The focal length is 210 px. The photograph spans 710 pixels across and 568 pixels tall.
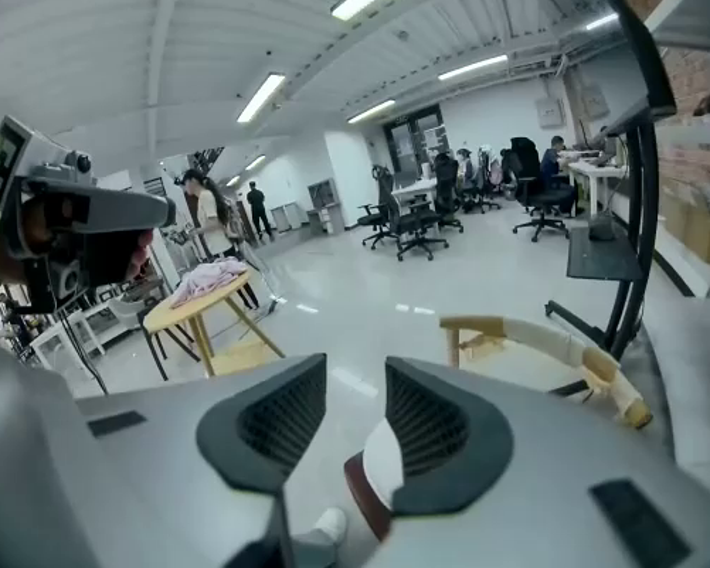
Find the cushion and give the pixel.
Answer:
(377, 459)

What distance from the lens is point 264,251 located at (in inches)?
172.20

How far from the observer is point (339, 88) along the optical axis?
2.847m

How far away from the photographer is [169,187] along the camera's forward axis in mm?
4990

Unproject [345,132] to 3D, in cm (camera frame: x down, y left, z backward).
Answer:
(-341.0, 22.8, -409.5)

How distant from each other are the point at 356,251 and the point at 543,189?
8.707ft

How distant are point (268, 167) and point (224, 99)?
2.824 m

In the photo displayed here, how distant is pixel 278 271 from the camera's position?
3.301 meters

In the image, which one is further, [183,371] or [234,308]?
[183,371]

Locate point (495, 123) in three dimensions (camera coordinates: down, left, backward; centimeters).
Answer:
(-347.5, -318.7, -345.4)

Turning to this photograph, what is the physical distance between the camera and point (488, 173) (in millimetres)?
3114

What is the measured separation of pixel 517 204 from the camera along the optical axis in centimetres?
325.7

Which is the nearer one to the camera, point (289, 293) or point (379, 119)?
point (289, 293)

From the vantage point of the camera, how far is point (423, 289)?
179.0cm

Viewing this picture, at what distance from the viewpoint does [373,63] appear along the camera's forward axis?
2.243 metres

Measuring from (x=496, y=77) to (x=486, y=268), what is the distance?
14.763 feet

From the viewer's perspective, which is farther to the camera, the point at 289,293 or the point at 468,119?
the point at 468,119

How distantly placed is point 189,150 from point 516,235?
5.231 m
